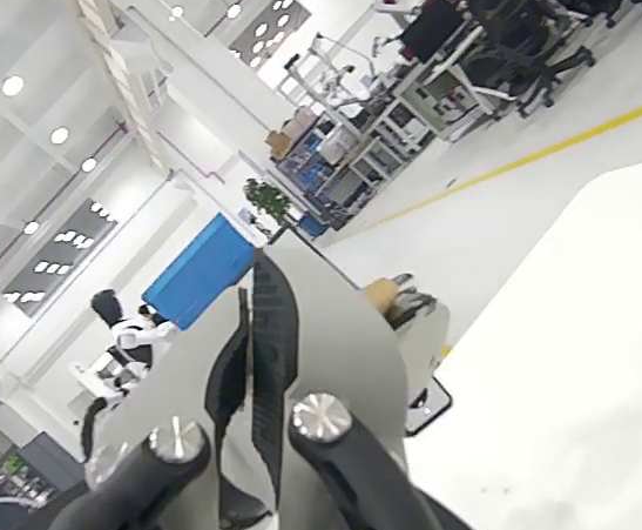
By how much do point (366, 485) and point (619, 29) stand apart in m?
4.72

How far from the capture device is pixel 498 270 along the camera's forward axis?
278.9cm

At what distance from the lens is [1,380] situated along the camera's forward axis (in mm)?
5775

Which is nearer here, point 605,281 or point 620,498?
point 620,498

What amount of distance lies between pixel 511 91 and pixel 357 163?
77.29 inches

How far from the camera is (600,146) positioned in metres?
2.91

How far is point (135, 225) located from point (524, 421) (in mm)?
6336

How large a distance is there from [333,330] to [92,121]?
6.67 m

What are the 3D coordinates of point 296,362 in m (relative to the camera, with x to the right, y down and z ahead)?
(-0.004, 0.016, 0.098)

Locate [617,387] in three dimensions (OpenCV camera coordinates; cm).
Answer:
(19.9, 8.0, 40.9)

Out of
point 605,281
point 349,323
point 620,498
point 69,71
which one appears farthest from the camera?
point 69,71

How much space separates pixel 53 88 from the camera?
5173 mm

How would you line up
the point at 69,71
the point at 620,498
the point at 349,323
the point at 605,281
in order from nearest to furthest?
the point at 349,323
the point at 620,498
the point at 605,281
the point at 69,71

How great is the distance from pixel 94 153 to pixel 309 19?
114.81 inches

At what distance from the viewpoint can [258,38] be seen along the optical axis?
6.47 metres

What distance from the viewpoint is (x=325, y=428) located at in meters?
0.09

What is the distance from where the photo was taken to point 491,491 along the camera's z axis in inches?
16.99

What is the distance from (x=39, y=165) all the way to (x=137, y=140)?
1.22 m

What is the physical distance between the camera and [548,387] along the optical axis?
0.47 metres

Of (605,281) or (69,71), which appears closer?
(605,281)

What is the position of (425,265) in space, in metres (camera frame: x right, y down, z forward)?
(0.651, -0.024, 3.633)

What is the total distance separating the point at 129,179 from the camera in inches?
252.19
